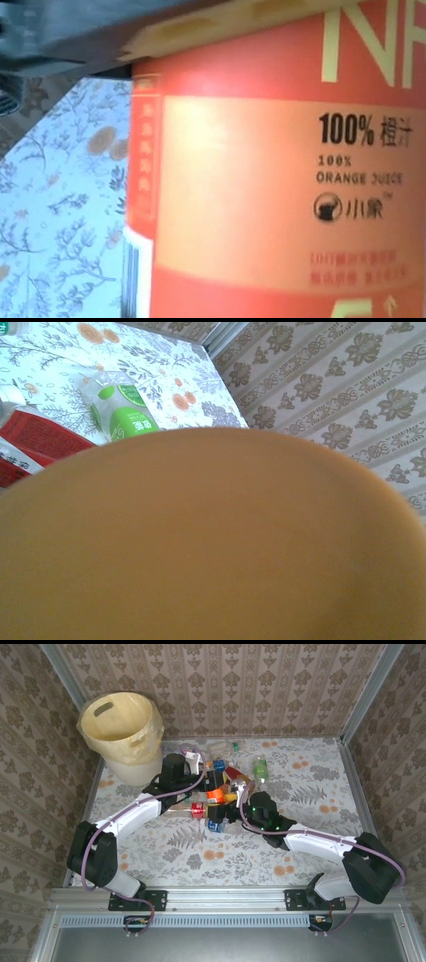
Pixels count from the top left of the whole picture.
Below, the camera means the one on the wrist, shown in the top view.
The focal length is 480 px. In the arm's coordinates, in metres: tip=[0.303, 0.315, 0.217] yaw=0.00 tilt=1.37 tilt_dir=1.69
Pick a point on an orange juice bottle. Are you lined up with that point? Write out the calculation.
Orange juice bottle: pixel (277, 213)
Spot straight below the gripper: (194, 283)
Offset right in the picture ≈ 0.025 m
Offset up in the picture ≈ -0.007 m (as if seen from straight overhead; perspective puts the point's pixel above the landing spot)
Picture right, in the arm's axes = (cos(yaw), sin(yaw)) = (cos(0.00), sin(0.00)) = (1.000, 0.000)
Picture up, in the arm's axes = (-sin(yaw), cos(yaw)) = (0.000, 1.000)
Move = offset right × picture right + offset up × picture up = 0.025 × (1.000, 0.000) + (-0.007) × (0.000, 1.000) = (0.025, -0.007) m
Goal = tip + move = (0.303, 0.315) + (0.025, -0.007) = (0.328, 0.308) m
Length of the move = √(0.025² + (-0.007)²) = 0.026 m
Lined up (within 0.02 m)? 0.026 ≥ 0.02, so no
